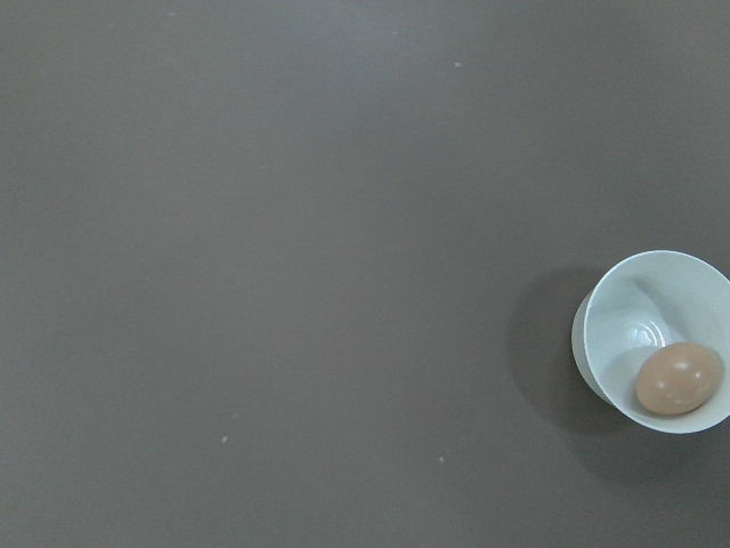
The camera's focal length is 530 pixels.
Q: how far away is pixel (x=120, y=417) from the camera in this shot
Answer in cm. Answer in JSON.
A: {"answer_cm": 36.3}
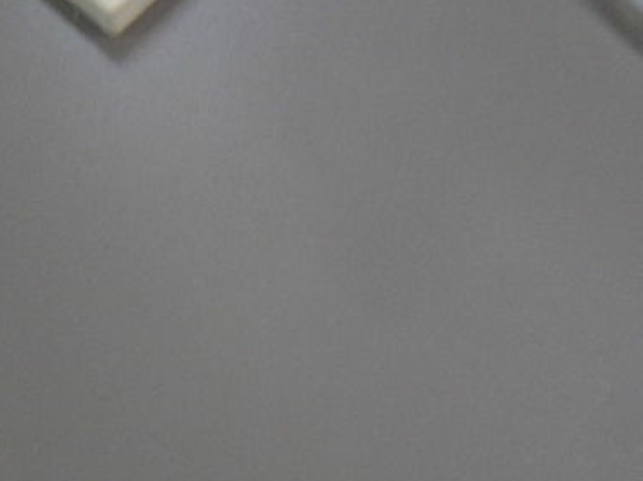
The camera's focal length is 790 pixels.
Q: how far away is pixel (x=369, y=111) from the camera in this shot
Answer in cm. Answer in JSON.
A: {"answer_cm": 33.8}
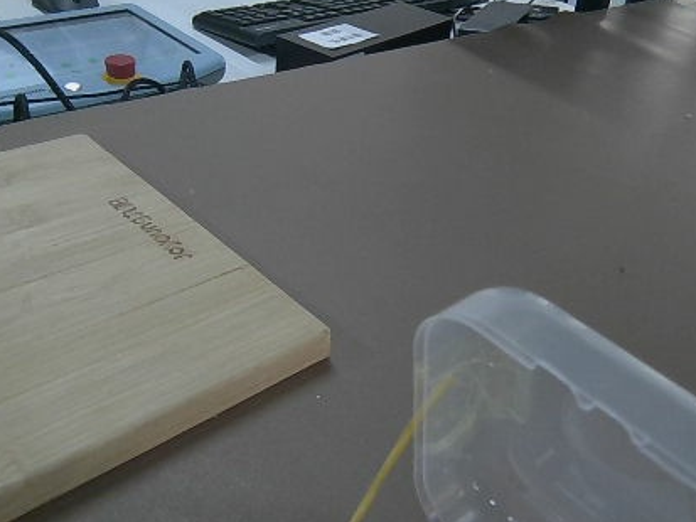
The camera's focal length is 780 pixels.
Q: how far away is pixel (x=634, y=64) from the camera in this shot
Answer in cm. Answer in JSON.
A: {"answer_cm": 76.3}
